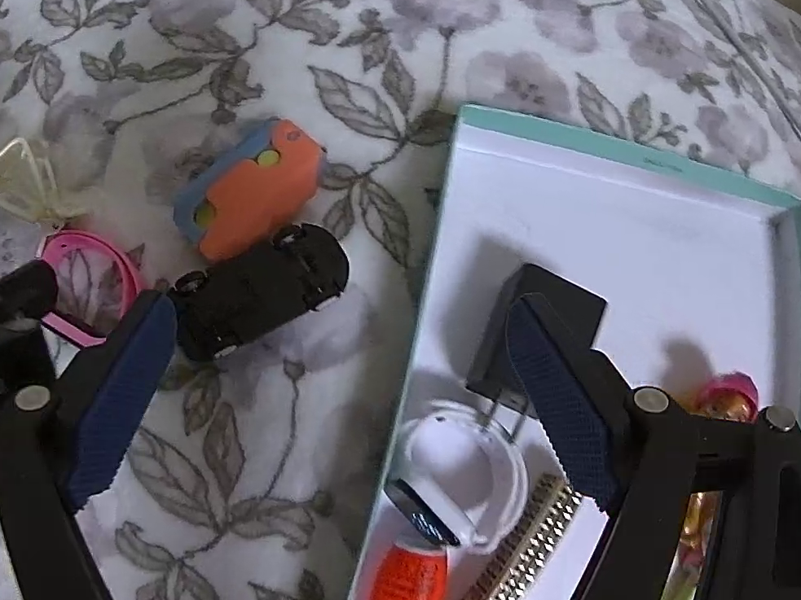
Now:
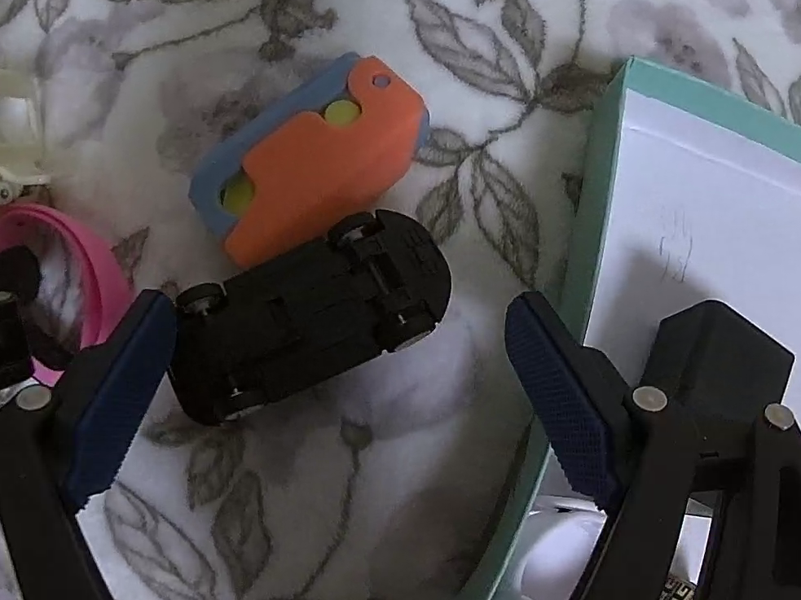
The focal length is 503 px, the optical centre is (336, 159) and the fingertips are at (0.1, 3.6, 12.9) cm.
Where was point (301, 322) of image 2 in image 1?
[260, 291]
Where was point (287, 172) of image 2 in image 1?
[236, 200]
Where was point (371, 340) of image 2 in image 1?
[302, 303]
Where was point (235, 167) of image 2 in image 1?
[201, 198]
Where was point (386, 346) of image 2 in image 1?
[311, 307]
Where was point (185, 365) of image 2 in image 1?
[181, 324]
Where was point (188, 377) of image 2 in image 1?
[188, 334]
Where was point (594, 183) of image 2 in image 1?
[441, 195]
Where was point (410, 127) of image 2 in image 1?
[313, 166]
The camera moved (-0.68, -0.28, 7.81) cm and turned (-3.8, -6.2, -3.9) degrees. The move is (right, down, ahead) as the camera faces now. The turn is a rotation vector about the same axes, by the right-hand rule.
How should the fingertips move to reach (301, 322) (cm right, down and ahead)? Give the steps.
In image 1: (260, 291)
Lens distortion: small
Without the rotation = (260, 291) rotated by (3.8, 6.2, 3.9) degrees = (308, 251)
Shift in y = 251 - 322 = -71 px
Pixels from centre = 251 - 159 = 92 px
Depth = (focal length × move down - pixels from centre × move ahead) / shift = (503 × (-0.28) - 92 × 7.81) / (-71) = (-140.84 - 718.52) / (-71) = -859.36 / (-71) = 12.1 cm
Right of the camera ≈ -0.9 cm
Down from the camera ≈ 4.1 cm
From the fingertips = (right, down, depth) - fingertips = (-0.9, 4.1, 12.1) - (0.1, 3.6, 12.9) = (-1.0, 0.5, -0.8) cm
Would closing now pinch that exact spot? yes
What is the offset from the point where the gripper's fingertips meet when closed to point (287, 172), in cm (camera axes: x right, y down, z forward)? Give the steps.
In image 1: (236, 200)
Lens distortion: too large to triangulate
Depth by eye ≈ 13.6 cm
Right of the camera = (x - centre x) × depth / focal length = (287 - 336) × 13.6 / 503 = -1.3 cm
Down from the camera = (y - centre y) × depth / focal length = (172 - 159) × 13.6 / 503 = 0.4 cm
From the fingertips = (right, down, depth) - fingertips = (-1.3, 0.4, 13.6) - (0.1, 3.6, 12.9) = (-1.4, -3.2, 0.7) cm
Would closing now pinch that exact spot? no
